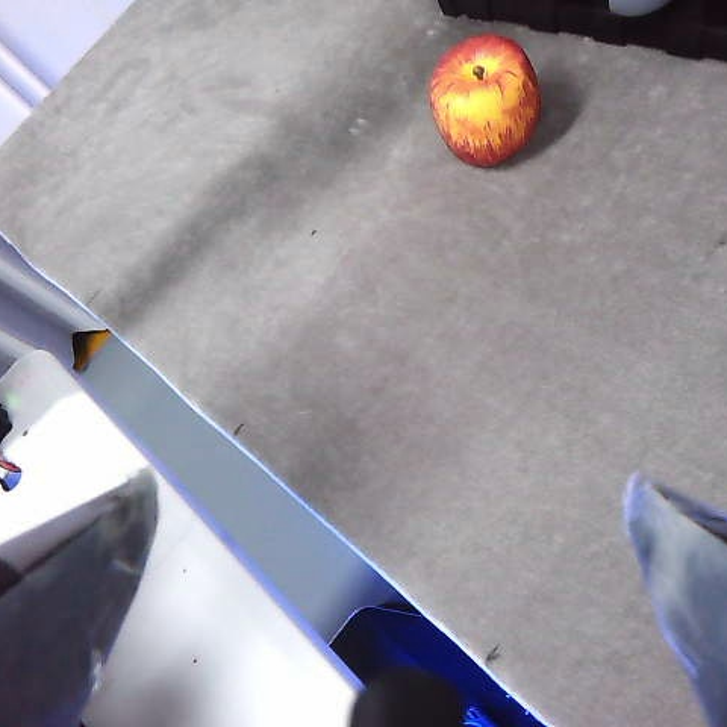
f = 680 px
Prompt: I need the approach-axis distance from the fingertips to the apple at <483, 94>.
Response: 32.7 centimetres

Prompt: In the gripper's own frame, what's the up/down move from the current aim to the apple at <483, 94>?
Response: up 7.3 centimetres

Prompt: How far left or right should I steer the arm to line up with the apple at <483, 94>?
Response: right 5.3 centimetres

